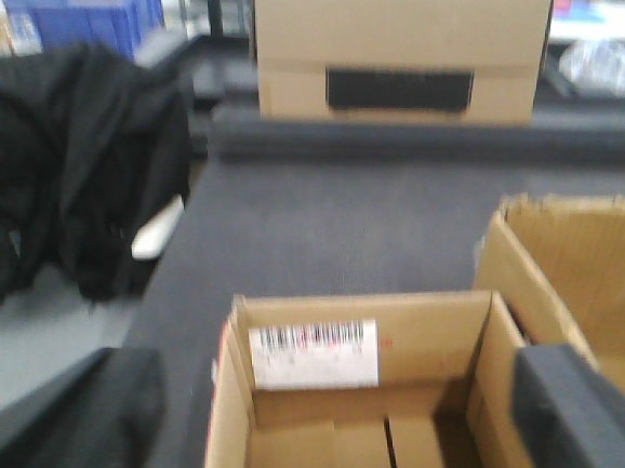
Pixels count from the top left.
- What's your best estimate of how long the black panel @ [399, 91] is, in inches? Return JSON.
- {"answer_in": 9.5}
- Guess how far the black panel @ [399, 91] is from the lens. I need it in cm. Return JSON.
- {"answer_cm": 88.0}
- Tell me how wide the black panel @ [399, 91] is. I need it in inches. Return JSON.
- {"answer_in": 2.3}
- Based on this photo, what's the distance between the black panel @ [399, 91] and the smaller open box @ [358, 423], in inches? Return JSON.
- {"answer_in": 22.4}
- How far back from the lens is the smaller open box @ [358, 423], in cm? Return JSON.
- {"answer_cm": 48.3}
